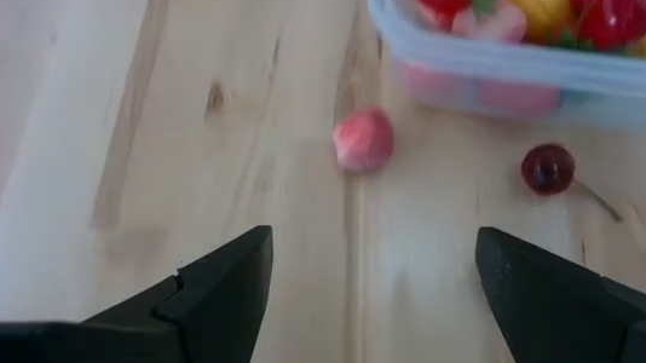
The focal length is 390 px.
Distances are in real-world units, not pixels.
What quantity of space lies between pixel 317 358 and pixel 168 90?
148 mm

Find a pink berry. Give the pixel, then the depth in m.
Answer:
[363,140], 0.169 m

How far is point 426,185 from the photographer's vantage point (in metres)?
0.18

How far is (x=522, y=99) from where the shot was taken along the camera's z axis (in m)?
0.16

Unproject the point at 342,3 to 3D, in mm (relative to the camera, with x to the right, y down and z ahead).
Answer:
(11, -100, 218)

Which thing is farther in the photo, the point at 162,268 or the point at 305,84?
the point at 305,84

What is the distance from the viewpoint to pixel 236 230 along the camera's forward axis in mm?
180

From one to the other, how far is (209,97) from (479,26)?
0.14 m

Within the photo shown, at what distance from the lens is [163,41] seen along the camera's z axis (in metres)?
0.21

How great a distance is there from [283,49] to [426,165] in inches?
3.83

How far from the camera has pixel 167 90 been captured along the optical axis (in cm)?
20.3

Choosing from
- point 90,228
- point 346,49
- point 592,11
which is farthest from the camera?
point 346,49

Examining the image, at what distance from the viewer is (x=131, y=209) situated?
185 mm

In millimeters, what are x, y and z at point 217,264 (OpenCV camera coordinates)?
(-21, 17, 81)

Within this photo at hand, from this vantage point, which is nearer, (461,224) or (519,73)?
(519,73)

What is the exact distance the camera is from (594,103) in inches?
6.87

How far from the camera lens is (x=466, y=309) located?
0.546 ft
